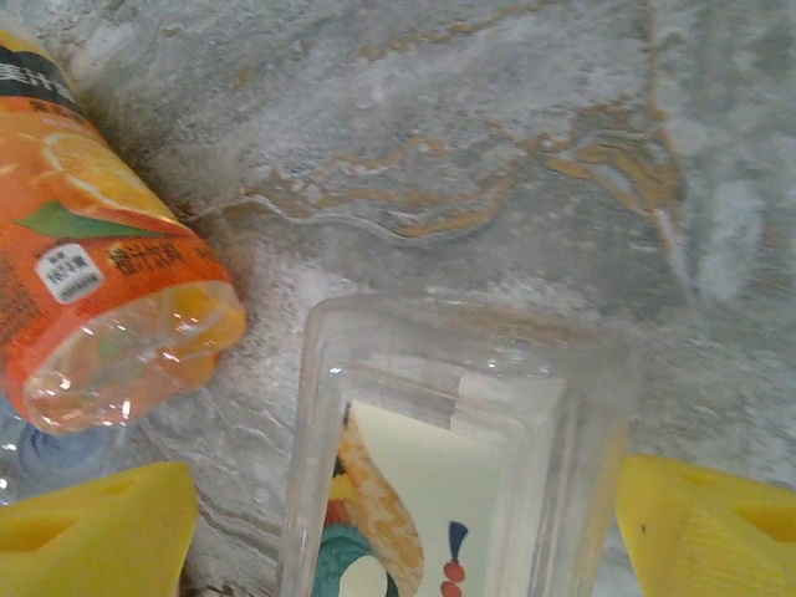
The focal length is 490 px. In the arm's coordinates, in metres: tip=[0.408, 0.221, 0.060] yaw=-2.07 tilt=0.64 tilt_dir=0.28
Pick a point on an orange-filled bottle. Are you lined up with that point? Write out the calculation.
Orange-filled bottle: pixel (100, 286)
Where the gripper would land if it went straight down: (475, 429)
Offset right in the picture ≈ -0.069 m
Offset up in the picture ≈ 0.040 m
Picture right, in the arm's axes = (cos(yaw), sin(yaw)) = (cos(-2.07), sin(-2.07)) = (-0.479, -0.878)
Picture up, in the arm's axes = (-sin(yaw), cos(yaw)) = (0.878, -0.479)
Move = offset right × picture right + offset up × picture up = -0.069 × (-0.479, -0.878) + 0.040 × (0.878, -0.479) = (0.068, 0.041) m
Target = tip + move = (0.408, 0.221) + (0.068, 0.041) = (0.476, 0.262) m
Length of the move = √(0.068² + 0.041²) = 0.079 m
Lined up (within 0.02 m)? 0.079 ≥ 0.02, so no
